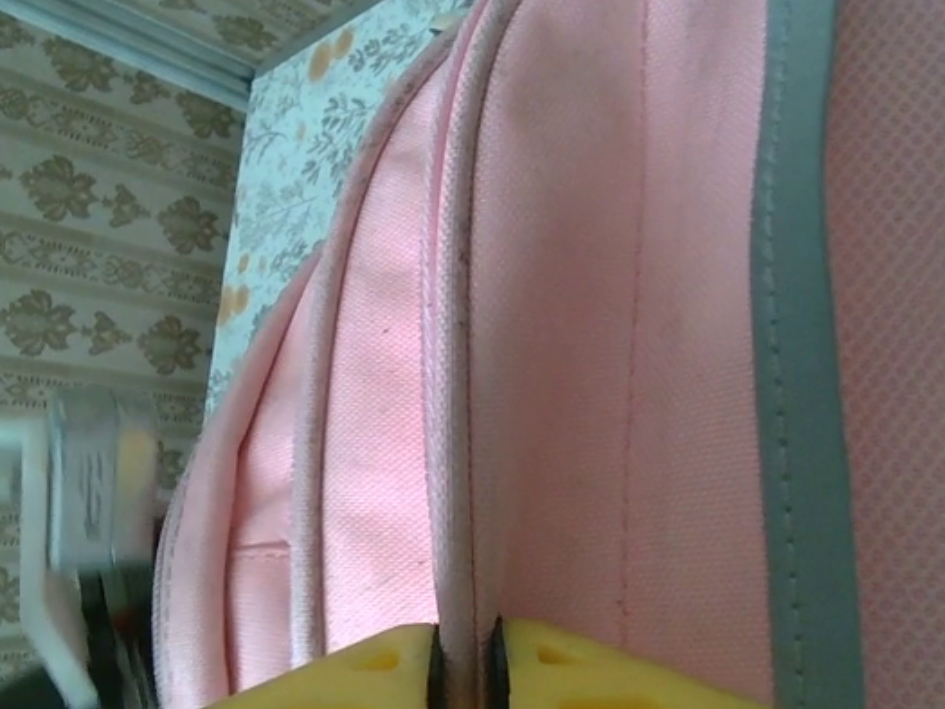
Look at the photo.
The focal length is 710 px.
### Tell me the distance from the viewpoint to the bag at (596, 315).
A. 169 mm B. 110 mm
B.

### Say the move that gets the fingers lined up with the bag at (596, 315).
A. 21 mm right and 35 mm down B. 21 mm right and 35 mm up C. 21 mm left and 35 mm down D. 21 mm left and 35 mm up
B.

